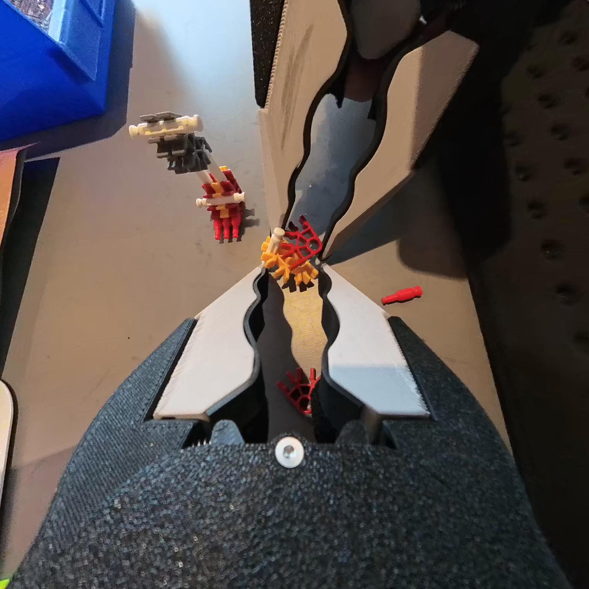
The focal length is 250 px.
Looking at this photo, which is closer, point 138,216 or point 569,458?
point 569,458

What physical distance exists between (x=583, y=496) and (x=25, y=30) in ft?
1.243

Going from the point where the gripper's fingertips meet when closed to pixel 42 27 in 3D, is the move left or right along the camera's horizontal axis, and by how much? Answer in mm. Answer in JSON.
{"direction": "left", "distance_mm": 197}

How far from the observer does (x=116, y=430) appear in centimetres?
5.9

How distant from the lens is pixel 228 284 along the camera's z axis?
0.163 meters

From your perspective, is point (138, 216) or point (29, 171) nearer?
point (138, 216)

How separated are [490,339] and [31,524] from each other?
283 mm

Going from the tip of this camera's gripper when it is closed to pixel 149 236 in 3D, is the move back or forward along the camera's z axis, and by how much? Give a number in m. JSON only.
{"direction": "forward", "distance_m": 0.030}

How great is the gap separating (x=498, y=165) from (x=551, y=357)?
0.325 feet

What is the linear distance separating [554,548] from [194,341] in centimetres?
16.5

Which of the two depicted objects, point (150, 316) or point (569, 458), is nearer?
point (569, 458)

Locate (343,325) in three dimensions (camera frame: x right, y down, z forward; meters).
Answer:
(0.018, 0.011, 0.090)

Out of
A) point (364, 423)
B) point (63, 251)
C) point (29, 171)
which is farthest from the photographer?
point (29, 171)

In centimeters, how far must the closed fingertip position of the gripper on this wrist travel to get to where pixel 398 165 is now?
7.5

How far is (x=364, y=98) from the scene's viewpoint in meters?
0.138

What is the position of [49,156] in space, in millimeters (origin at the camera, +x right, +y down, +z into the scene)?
(-217, -122, 219)

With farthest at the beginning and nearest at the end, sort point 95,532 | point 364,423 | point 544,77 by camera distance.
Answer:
1. point 544,77
2. point 364,423
3. point 95,532

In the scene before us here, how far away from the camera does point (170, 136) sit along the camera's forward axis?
0.108 metres

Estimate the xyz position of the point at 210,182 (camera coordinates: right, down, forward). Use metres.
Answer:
(-0.053, -0.071, 0.156)

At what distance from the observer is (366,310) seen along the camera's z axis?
98mm

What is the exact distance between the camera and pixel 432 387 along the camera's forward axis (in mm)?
68

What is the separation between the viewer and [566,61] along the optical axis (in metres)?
0.140

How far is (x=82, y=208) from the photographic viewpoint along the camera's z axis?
0.199m

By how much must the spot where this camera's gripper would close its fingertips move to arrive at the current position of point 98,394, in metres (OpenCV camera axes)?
(-0.127, 0.080, 0.008)

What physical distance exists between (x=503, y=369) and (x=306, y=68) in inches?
6.22

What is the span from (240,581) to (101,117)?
31.6 cm

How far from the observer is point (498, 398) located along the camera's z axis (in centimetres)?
12.4
